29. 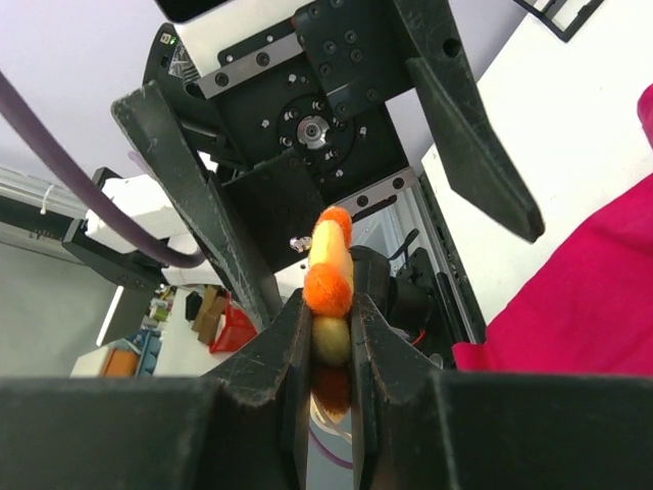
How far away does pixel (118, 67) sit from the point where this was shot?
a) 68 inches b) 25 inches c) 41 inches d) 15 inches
b
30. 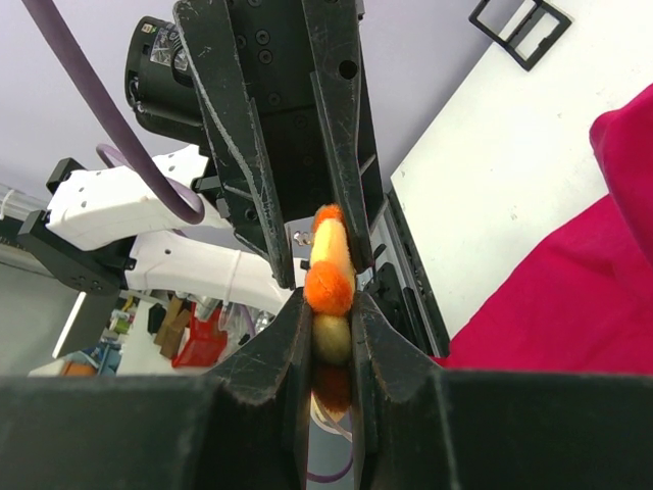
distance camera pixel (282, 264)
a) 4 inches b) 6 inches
b
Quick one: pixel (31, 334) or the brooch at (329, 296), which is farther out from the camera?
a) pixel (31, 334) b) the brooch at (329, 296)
a
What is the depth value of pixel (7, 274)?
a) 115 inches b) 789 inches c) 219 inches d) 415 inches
a
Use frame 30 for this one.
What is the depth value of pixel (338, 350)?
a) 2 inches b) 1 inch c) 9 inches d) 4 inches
d
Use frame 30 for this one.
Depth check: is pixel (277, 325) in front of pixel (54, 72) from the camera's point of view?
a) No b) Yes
b
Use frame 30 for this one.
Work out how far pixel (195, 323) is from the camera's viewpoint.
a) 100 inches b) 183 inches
a
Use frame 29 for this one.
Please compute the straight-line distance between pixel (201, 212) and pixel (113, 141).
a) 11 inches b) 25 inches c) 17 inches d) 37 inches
b
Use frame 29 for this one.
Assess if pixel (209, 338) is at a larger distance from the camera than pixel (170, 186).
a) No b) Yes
b
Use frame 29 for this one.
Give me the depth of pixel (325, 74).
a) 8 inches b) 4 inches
a
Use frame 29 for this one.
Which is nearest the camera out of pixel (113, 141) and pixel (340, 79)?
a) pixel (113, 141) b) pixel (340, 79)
b
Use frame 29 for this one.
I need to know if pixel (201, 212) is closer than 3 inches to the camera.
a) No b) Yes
a
